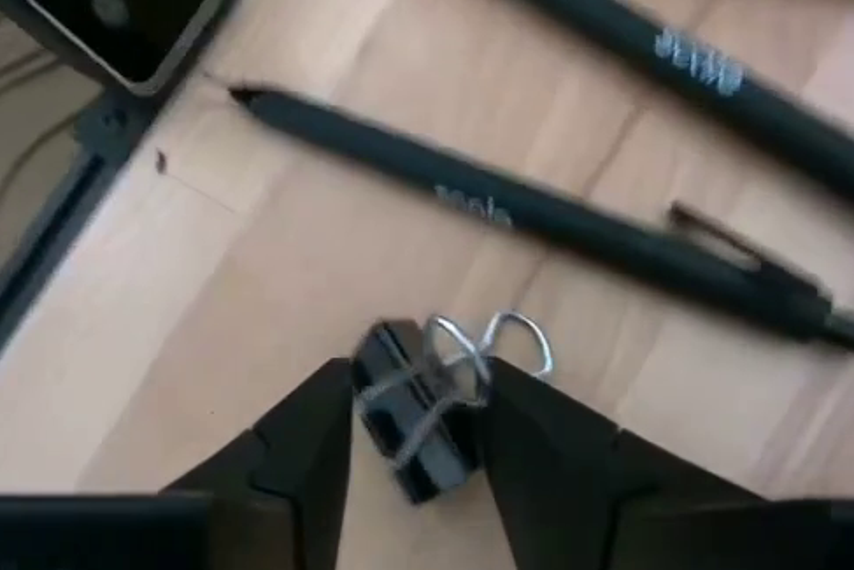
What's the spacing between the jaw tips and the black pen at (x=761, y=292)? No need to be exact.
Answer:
The fingertips are 0.07 m from the black pen at (x=761, y=292).
